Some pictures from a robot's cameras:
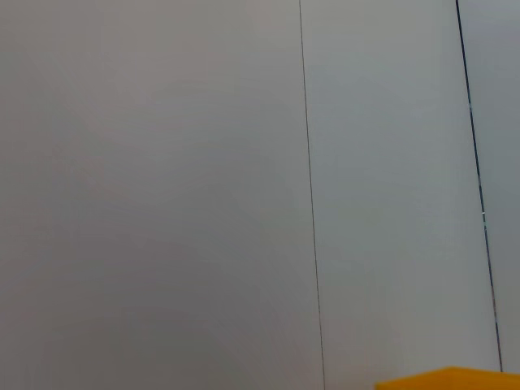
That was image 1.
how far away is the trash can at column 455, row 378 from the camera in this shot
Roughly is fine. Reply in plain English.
From the lens, the trash can at column 455, row 378 is about 60 centimeters away.
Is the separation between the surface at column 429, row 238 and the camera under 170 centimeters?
Yes
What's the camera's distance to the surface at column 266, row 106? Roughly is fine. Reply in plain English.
The z-distance from the camera to the surface at column 266, row 106 is 61 centimeters.
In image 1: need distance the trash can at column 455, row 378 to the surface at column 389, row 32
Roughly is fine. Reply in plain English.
The real-world distance between the trash can at column 455, row 378 and the surface at column 389, row 32 is approximately 51 centimeters.
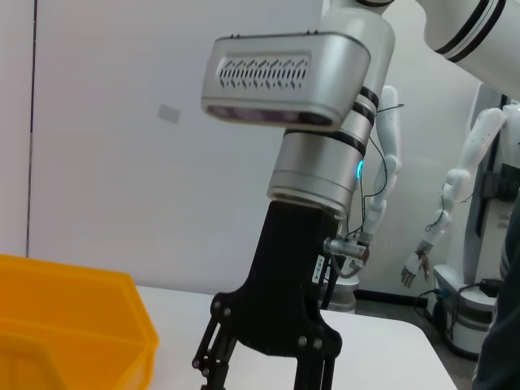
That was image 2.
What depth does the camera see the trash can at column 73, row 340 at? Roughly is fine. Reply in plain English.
In camera coordinates, the trash can at column 73, row 340 has a depth of 46 centimeters.
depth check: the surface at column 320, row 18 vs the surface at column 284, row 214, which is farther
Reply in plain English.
Out of the surface at column 320, row 18 and the surface at column 284, row 214, the one further from the camera is the surface at column 320, row 18.
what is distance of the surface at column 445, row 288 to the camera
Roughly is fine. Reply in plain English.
From the viewpoint of this photo, the surface at column 445, row 288 is 255 centimeters away.
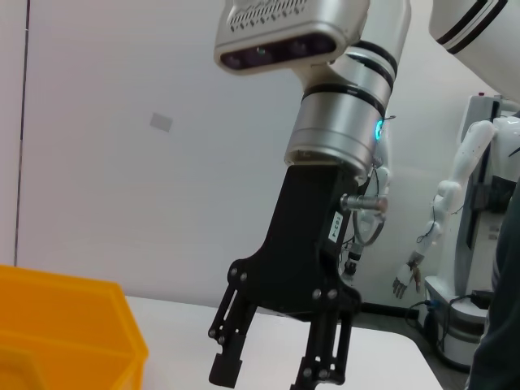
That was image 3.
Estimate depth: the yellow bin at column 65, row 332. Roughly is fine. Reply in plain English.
The yellow bin at column 65, row 332 appears at a camera distance of 45 centimeters.
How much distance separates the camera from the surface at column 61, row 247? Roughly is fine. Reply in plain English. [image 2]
The camera sees the surface at column 61, row 247 at a depth of 75 centimeters.
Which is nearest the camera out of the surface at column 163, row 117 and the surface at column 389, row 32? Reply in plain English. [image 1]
For the surface at column 163, row 117 versus the surface at column 389, row 32, closer to the camera is the surface at column 163, row 117.
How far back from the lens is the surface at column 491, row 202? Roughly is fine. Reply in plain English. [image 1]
The camera depth at the surface at column 491, row 202 is 85 centimeters.
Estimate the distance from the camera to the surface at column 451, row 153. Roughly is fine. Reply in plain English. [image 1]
The surface at column 451, row 153 lies at roughly 83 centimeters from the camera.
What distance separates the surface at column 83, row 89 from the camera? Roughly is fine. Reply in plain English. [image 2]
The z-distance from the camera to the surface at column 83, row 89 is 70 centimeters.
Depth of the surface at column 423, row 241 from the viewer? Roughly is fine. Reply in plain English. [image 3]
Measured from the camera, the surface at column 423, row 241 is 232 centimeters away.
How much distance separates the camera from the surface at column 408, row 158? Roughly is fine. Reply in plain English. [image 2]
The camera depth at the surface at column 408, row 158 is 266 centimeters.
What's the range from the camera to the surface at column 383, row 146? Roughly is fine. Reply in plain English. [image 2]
The distance between the lens and the surface at column 383, row 146 is 227 centimeters.
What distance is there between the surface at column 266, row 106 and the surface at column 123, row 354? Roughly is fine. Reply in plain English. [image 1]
Measured point to point, the surface at column 266, row 106 and the surface at column 123, row 354 are 33 centimeters apart.
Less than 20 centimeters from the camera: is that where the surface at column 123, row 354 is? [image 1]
No
